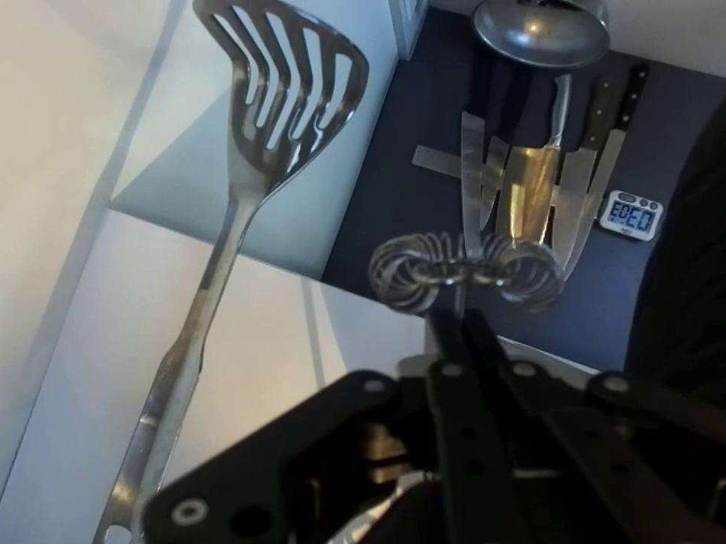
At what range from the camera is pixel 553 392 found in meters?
0.113

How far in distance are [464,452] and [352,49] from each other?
0.622ft

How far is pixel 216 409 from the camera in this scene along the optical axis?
0.323 m

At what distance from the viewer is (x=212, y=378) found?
1.062 ft

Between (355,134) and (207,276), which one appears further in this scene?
(355,134)

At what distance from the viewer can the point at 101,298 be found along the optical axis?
1.107ft

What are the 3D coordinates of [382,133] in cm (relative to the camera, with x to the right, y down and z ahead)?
(3.3, -24.4, 97.6)

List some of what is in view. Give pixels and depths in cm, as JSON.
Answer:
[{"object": "slotted spatula", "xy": [214, 279], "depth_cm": 25.7}]

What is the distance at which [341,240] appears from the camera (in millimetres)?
965

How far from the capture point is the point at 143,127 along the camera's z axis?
0.353 m

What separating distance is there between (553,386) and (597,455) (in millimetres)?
28

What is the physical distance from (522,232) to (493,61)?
0.978 feet

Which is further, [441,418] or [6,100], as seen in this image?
[6,100]

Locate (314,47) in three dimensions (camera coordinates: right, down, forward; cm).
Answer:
(-2.1, -9.9, 24.3)

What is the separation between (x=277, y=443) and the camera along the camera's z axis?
0.322 feet

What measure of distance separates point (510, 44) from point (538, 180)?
220 millimetres

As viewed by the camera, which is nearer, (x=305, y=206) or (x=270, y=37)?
(x=270, y=37)

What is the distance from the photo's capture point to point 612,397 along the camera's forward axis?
115 mm
